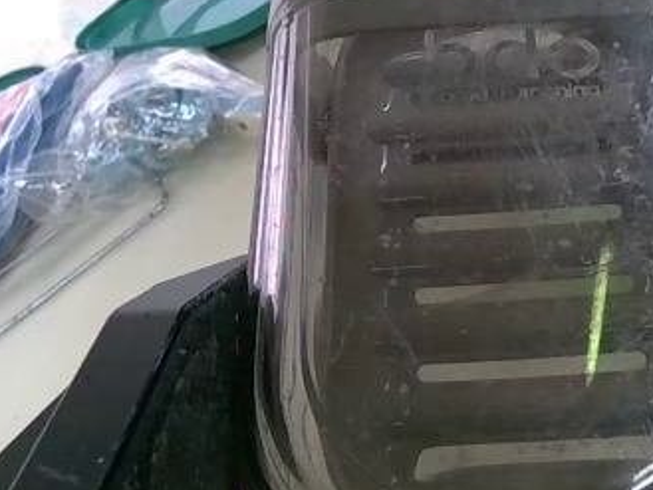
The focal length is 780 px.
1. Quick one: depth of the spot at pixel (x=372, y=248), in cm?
It's about 8.8 cm away.
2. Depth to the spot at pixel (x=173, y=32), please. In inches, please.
Around 21.9 in.
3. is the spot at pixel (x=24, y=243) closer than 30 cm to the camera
No.
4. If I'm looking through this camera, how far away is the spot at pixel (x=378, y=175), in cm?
9.2 cm, roughly.
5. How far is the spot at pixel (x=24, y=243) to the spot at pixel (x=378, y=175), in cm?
Somewhere around 39.4 cm.
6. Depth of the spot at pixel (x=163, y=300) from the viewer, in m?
0.086 m from the camera.
